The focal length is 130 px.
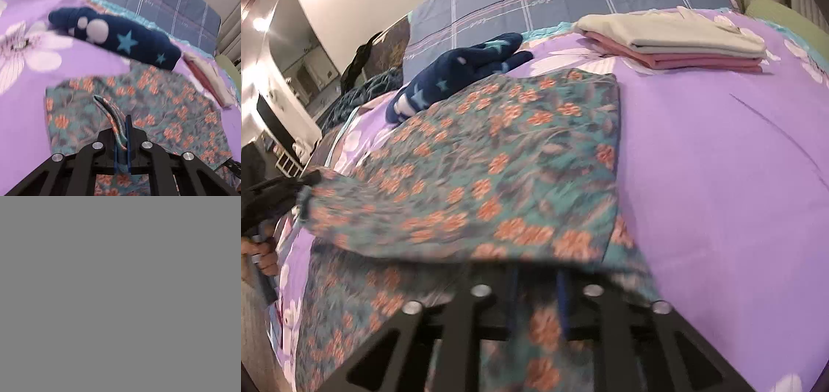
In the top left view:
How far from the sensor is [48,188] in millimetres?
42

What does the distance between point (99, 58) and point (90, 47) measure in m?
0.046

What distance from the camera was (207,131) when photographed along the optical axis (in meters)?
0.277

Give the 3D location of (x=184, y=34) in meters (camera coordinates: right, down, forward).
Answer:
(0.501, -0.485, 0.868)

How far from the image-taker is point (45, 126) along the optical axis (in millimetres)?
153

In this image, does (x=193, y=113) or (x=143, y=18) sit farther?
(x=143, y=18)

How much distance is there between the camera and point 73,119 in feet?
0.540

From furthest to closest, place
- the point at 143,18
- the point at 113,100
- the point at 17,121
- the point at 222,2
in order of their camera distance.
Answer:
the point at 222,2
the point at 143,18
the point at 113,100
the point at 17,121

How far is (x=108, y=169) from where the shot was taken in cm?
6.5

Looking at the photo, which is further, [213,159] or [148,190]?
[213,159]

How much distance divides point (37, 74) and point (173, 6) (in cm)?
99.4

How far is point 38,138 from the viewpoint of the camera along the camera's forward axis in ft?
0.460

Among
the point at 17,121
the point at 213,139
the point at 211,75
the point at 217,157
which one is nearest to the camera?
the point at 17,121

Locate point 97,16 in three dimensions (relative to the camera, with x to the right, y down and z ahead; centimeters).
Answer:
(-6.0, -20.7, 29.5)

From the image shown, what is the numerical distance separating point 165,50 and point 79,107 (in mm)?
252

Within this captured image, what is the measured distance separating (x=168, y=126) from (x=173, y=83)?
0.122 m

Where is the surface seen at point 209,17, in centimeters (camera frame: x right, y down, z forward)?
(83.5, -72.4, 87.0)

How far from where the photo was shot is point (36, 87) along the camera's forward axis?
0.176m

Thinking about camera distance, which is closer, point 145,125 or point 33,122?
point 33,122

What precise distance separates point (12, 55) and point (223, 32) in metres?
1.910

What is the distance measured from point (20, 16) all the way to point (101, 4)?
1.447 ft

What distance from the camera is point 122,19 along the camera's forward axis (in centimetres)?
30.3

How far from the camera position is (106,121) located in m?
0.185
